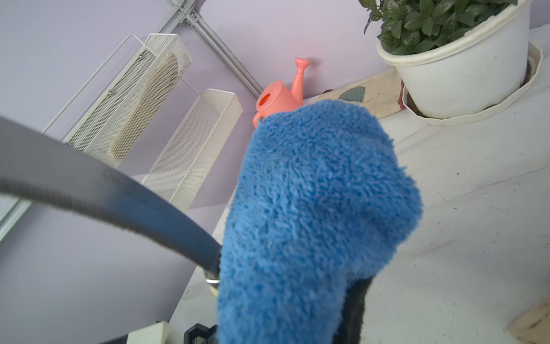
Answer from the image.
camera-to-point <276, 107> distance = 56.1 cm
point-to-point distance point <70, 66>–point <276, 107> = 46.6 cm
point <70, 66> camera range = 46.5 cm
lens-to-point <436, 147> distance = 35.2 cm
